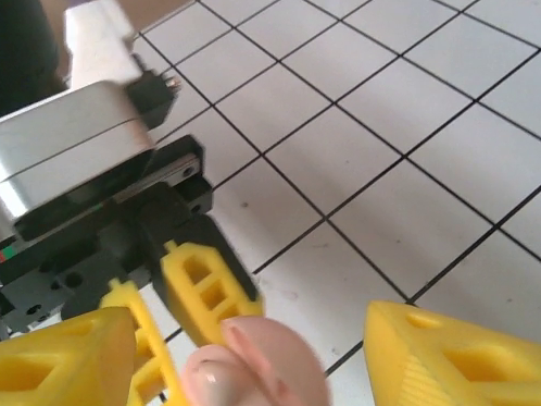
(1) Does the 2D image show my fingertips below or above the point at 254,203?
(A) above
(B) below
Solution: B
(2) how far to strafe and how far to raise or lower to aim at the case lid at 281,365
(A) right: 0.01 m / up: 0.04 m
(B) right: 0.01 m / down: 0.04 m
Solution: B
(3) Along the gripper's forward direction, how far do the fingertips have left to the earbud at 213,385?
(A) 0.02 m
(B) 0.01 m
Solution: A
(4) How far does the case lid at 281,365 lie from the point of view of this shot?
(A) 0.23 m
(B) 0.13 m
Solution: B
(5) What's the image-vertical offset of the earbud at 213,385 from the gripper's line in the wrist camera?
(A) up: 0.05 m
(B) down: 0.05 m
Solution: B
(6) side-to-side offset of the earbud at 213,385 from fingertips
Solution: Left: 0.01 m
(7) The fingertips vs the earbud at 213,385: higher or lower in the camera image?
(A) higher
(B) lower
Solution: A
